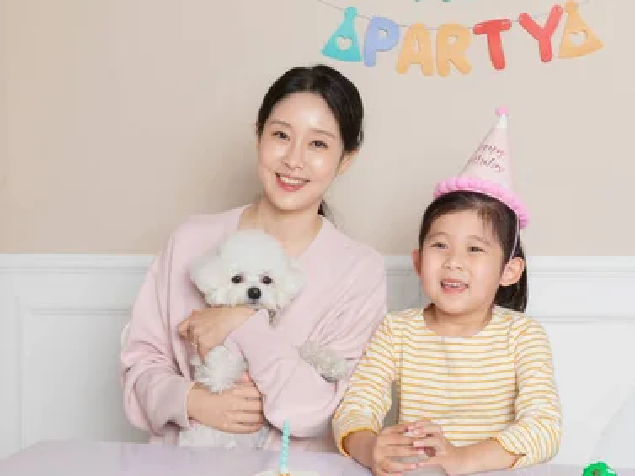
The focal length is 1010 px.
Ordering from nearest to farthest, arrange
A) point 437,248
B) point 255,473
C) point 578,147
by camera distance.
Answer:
point 255,473, point 437,248, point 578,147

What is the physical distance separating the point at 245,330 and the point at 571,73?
1.18 m

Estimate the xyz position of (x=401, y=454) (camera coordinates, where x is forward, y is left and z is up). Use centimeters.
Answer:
(155, -13, -33)

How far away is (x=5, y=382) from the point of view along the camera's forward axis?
2.99 meters

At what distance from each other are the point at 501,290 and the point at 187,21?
1.22 meters

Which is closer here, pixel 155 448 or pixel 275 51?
pixel 155 448

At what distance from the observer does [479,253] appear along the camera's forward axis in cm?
187

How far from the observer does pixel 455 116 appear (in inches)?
104

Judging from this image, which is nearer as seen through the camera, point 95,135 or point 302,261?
point 302,261

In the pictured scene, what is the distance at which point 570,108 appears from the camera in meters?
2.60

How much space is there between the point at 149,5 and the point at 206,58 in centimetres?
22

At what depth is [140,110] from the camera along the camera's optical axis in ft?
9.28

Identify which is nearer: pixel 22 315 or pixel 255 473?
pixel 255 473

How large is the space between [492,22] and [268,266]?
1.03 m

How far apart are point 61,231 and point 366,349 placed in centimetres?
129

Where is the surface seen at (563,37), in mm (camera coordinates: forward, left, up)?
(2590, -635, 518)

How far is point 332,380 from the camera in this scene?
2044mm

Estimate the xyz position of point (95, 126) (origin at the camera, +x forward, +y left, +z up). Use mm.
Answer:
(2867, 621, 311)

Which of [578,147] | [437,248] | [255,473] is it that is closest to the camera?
[255,473]

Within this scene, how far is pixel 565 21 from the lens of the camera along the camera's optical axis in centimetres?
259

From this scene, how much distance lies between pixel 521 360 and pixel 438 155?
0.94m

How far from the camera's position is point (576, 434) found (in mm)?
2443

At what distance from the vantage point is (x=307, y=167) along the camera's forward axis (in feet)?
6.98
